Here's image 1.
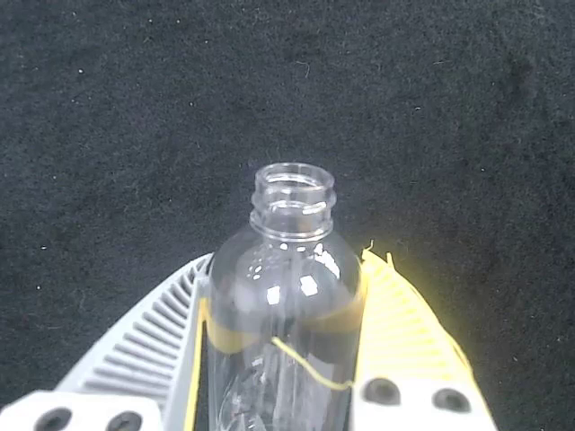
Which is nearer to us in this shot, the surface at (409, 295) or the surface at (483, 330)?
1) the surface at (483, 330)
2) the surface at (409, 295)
2
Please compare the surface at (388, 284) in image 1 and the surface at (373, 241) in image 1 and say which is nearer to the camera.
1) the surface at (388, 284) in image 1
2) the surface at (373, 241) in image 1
1
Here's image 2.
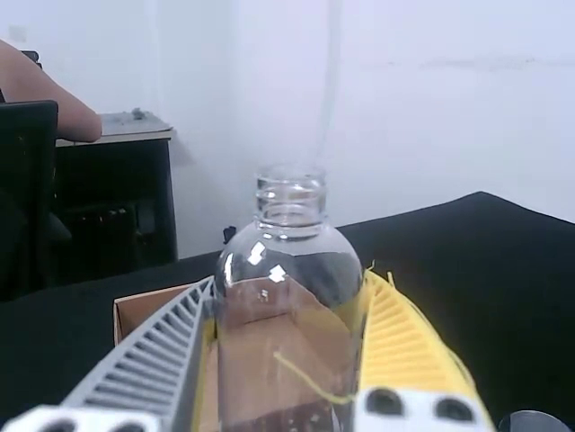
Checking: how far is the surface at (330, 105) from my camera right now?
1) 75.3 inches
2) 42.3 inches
2
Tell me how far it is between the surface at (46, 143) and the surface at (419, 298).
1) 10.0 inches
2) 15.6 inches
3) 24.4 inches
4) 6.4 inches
3
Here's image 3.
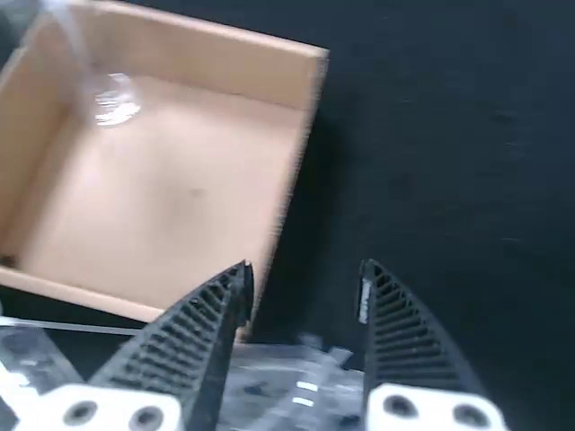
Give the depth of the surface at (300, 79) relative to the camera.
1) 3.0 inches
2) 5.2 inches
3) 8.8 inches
3
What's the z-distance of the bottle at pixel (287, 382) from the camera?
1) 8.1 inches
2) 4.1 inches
1
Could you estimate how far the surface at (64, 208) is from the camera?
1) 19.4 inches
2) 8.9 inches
2
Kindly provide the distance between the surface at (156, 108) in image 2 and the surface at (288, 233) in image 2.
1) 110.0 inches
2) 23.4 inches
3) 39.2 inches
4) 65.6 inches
4
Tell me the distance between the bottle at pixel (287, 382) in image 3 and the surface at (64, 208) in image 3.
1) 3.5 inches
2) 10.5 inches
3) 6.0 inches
3
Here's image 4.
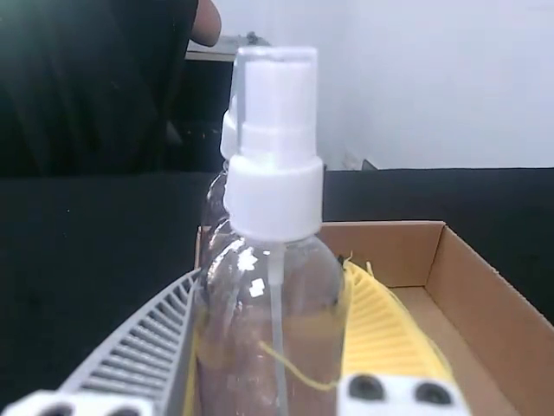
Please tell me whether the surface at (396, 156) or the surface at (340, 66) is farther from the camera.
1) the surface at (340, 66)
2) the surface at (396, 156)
1
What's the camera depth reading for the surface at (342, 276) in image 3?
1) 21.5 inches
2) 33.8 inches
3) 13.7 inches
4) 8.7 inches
4
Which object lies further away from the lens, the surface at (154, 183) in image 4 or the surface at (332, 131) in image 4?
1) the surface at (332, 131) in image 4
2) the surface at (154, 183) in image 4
1
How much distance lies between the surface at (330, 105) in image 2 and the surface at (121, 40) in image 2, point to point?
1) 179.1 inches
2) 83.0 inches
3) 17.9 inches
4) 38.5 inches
4
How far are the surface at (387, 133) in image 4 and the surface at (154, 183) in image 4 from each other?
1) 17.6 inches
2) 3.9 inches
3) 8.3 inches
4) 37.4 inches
4
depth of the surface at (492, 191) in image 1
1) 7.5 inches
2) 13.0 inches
1
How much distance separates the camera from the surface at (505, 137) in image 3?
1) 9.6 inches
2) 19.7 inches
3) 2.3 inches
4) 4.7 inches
1
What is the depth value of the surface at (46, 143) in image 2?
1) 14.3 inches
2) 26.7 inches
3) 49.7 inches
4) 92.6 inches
2
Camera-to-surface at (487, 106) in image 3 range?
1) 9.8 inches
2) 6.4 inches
1
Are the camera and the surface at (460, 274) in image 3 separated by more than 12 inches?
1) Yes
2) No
2
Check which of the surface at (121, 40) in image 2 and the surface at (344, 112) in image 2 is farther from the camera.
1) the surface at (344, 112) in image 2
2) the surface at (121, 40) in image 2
2
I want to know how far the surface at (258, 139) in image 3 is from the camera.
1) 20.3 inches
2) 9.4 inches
2
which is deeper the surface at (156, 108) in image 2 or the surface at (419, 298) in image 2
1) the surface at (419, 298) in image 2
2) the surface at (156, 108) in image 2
2
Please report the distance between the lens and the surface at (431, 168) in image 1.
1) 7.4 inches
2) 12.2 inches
1
